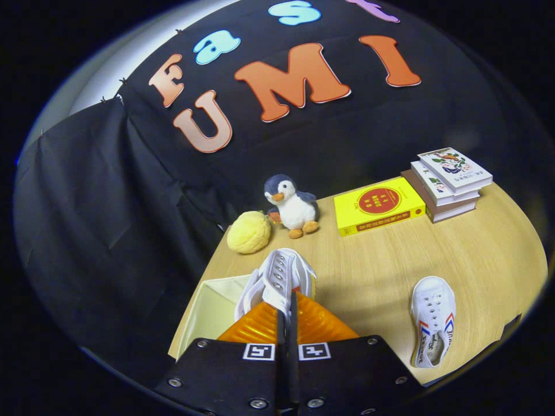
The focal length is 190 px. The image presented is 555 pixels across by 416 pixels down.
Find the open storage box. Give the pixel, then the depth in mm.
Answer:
(211, 306), 357 mm

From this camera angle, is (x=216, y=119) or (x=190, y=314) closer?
(x=190, y=314)

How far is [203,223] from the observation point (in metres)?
1.074

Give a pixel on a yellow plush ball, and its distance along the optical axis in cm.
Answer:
(249, 232), 61.1 cm

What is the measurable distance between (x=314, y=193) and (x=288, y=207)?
282 mm

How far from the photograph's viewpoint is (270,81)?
558 millimetres

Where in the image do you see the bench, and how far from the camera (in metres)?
(373, 271), 0.375 metres

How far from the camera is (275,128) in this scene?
69.0cm

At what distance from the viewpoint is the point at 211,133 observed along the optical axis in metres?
0.775

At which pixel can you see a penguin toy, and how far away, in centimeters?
(292, 205), 59.3 centimeters

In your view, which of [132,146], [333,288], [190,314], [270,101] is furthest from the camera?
[132,146]

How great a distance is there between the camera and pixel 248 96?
2.034 feet

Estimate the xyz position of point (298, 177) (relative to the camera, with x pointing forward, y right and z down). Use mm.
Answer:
(808, 90, -154)

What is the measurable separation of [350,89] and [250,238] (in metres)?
0.692

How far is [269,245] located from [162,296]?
0.708 metres

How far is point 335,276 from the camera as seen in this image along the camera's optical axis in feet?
1.374

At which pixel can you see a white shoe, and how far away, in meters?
(276, 276), 0.147 meters

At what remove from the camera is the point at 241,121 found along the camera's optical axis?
2.304 ft

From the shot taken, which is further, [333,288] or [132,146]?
[132,146]

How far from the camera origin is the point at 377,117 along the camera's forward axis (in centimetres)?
54.0

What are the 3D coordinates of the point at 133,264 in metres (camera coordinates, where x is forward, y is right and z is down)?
(0.703, -0.725, 0.308)

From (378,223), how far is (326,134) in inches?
16.53
